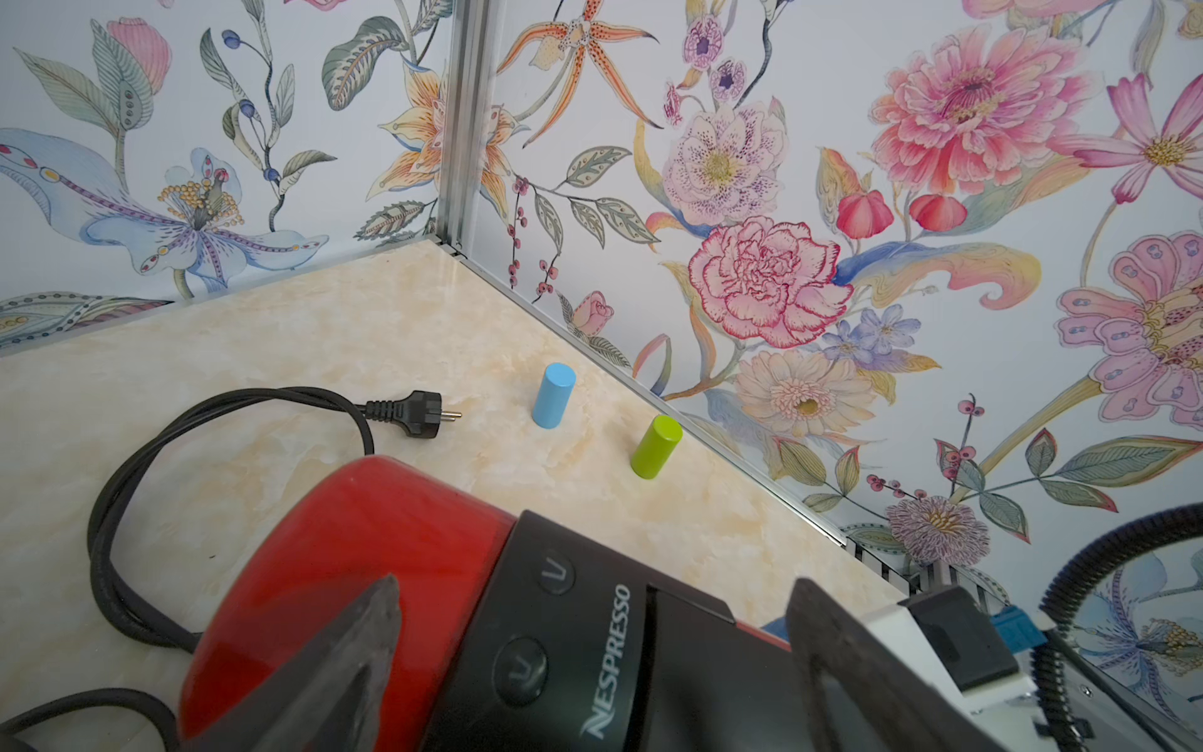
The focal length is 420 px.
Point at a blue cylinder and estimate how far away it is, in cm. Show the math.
Position in the image: (557, 385)
Edges: (543, 427), (564, 365)
Size in the image = √((564 - 543)² + (427 - 365)²) = 65 px
Physical size ≈ 6.1 cm
Depth = focal length × physical size / size in the image = 420 × 6.1 / 65 = 39.4 cm
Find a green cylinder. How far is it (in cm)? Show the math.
Position in the image: (661, 437)
Edges: (640, 476), (672, 419)
Size in the image = √((672 - 640)² + (476 - 419)²) = 65 px
Physical size ≈ 6.2 cm
Depth = focal length × physical size / size in the image = 420 × 6.2 / 65 = 40.1 cm
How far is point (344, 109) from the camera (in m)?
0.434
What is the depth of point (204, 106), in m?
0.344
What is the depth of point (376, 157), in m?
0.490
